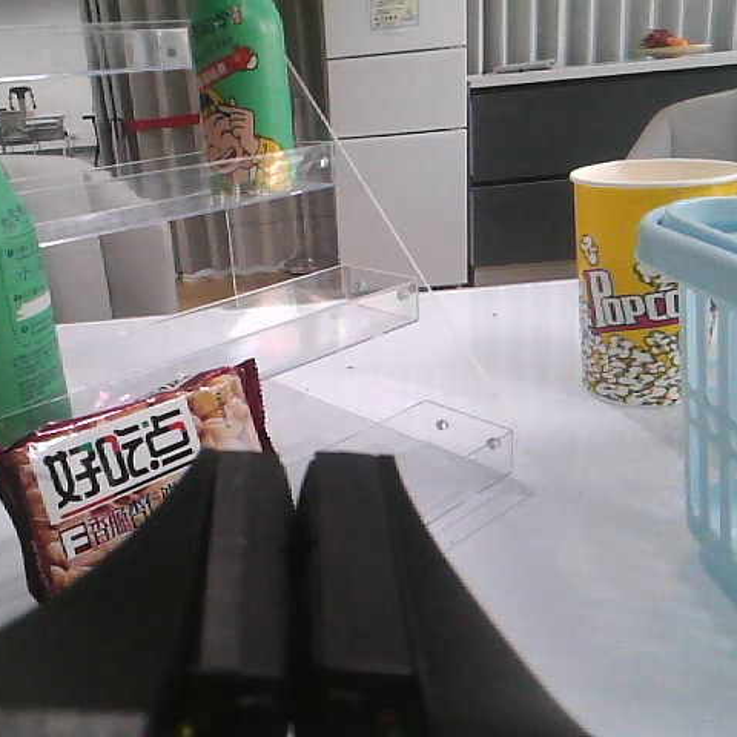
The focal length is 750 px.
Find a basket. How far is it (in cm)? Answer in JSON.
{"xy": [720, 246], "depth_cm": 31.8}
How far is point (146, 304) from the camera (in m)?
1.67
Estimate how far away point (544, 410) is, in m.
0.61
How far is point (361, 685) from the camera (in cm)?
6.9
